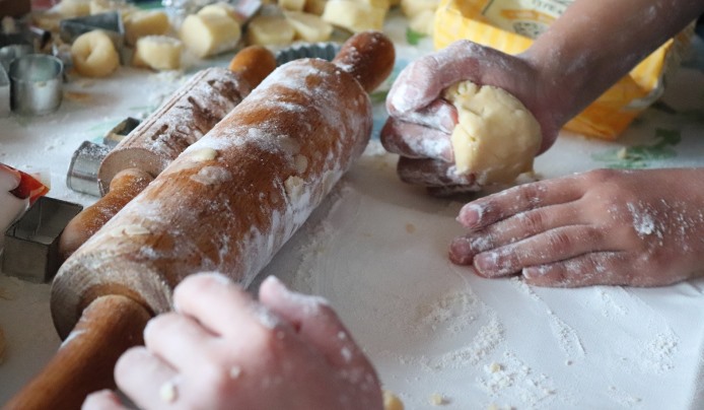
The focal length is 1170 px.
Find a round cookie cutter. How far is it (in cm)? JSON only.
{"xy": [36, 84], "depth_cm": 97.9}
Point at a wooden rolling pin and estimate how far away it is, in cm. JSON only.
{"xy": [166, 137], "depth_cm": 86.5}
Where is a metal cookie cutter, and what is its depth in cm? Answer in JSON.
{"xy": [94, 158], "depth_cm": 88.3}
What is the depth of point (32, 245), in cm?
78.9
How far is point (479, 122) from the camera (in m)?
0.859
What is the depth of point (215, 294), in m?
0.617
